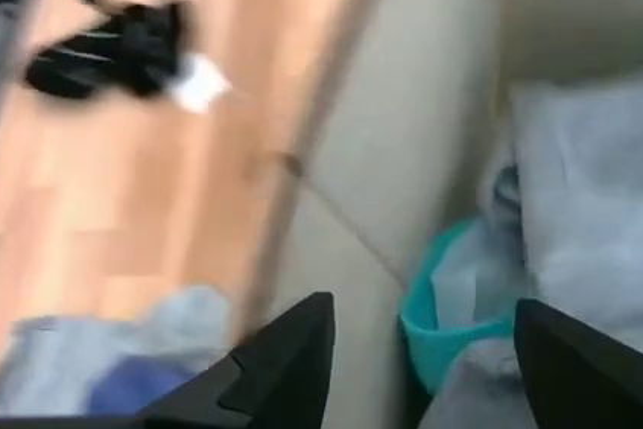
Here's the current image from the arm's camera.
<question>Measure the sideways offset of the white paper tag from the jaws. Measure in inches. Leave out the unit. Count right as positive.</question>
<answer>-5.9</answer>
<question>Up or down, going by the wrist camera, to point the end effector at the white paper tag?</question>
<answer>up</answer>
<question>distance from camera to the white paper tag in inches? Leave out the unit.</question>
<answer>14.9</answer>
